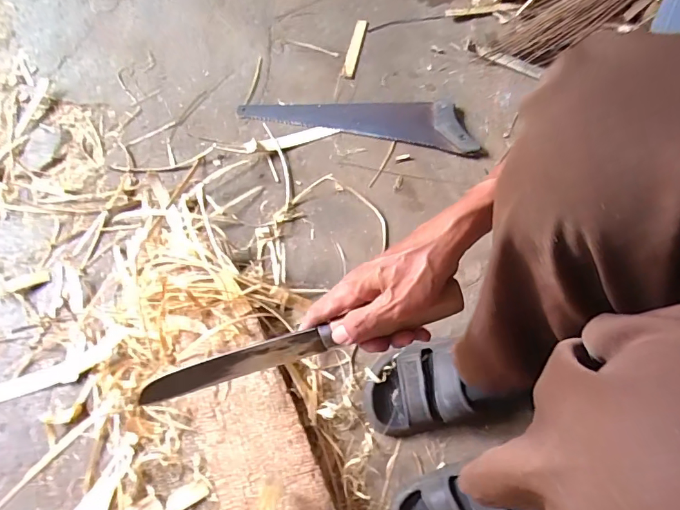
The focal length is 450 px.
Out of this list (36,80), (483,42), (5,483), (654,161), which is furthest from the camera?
(36,80)

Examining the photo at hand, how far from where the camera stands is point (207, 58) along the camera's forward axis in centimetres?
90.2

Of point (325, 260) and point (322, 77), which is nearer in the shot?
point (325, 260)

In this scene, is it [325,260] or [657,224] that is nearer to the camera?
[657,224]

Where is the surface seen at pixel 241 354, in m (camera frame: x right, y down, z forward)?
(-0.084, 0.087, 0.400)

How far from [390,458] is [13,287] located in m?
0.622

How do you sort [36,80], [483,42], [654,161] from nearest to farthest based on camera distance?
[654,161]
[483,42]
[36,80]

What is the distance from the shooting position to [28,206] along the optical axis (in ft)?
2.679

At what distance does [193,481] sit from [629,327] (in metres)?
0.584

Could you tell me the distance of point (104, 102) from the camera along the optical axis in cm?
89.7

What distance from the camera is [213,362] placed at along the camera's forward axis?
40.2cm

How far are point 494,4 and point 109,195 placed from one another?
818 millimetres

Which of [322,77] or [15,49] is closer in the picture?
[322,77]

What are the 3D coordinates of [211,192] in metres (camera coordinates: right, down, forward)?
(-0.214, -0.106, 0.784)

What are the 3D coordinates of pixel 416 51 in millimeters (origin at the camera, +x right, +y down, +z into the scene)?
(154, -406, 894)

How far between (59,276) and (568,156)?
78.8cm

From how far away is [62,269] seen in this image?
740mm

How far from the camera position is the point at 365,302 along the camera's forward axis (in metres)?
0.372

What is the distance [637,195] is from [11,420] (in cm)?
80.5

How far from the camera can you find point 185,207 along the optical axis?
0.744 meters

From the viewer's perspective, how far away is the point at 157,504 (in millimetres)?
589

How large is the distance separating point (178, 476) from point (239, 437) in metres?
0.111

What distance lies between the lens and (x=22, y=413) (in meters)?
0.672
